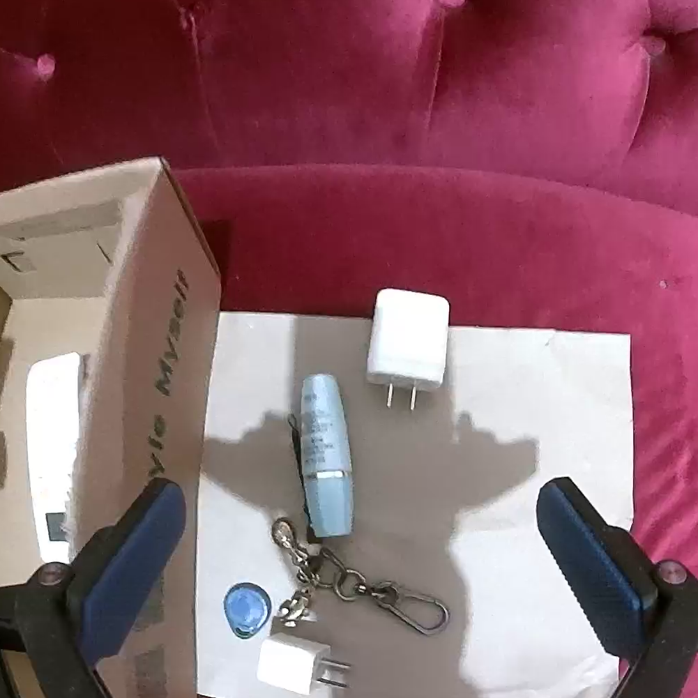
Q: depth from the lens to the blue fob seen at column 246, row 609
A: Looks like 205 millimeters.
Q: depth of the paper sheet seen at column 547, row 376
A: Looks like 247 millimeters.
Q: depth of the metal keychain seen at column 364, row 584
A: Looks like 210 millimeters.
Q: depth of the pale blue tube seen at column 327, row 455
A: Looks like 217 millimeters.
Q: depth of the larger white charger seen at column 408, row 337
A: Looks like 236 millimeters.
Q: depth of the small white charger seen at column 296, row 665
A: Looks like 172 millimeters.
